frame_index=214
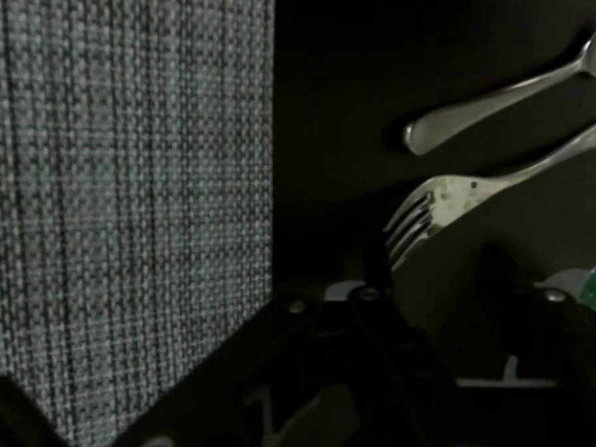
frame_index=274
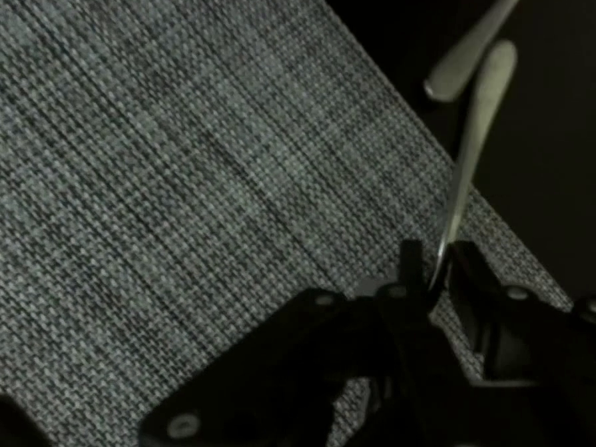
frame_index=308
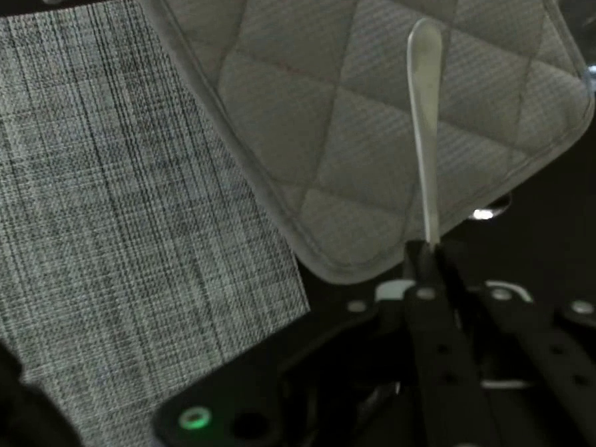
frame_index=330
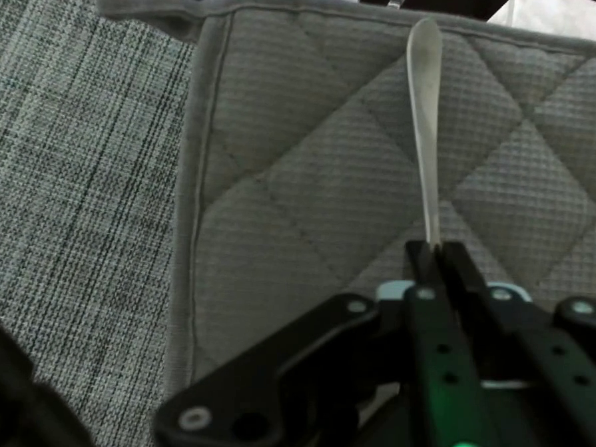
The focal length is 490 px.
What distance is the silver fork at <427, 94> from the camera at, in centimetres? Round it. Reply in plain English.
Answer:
18 centimeters.
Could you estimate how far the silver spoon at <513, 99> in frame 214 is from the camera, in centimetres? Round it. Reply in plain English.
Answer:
Somewhere near 20 centimeters.
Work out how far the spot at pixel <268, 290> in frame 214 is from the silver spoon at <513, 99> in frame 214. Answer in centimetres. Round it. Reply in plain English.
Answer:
roughly 13 centimeters
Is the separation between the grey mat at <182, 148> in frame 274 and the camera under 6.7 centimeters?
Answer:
no
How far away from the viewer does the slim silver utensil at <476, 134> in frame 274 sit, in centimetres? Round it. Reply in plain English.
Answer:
That's 18 centimeters.
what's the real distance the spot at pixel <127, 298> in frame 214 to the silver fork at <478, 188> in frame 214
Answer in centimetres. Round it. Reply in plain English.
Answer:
Looks like 14 centimeters.
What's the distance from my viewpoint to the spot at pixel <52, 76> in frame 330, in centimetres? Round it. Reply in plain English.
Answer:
The camera is 28 centimeters from the spot at pixel <52, 76> in frame 330.
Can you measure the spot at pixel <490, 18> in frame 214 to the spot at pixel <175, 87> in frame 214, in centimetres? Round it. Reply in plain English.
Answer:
Roughly 13 centimeters in a straight line.
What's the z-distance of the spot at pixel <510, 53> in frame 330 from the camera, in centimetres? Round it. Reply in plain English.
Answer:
Approximately 19 centimeters.
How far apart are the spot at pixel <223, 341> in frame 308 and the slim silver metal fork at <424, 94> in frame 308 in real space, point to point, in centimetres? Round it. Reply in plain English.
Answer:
~22 centimeters
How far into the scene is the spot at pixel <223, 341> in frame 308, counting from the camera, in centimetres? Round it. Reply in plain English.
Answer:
Close to 34 centimeters.
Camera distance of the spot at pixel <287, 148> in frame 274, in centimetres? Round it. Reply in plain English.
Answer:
Its depth is about 17 centimeters.
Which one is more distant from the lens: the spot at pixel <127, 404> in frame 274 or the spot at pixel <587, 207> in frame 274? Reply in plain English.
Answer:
The spot at pixel <587, 207> in frame 274 lies farther out.
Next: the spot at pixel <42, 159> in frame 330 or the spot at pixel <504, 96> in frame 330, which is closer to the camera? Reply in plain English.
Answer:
That's the spot at pixel <504, 96> in frame 330.
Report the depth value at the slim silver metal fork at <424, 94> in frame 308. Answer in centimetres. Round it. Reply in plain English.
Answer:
It's roughly 18 centimeters from the lens.
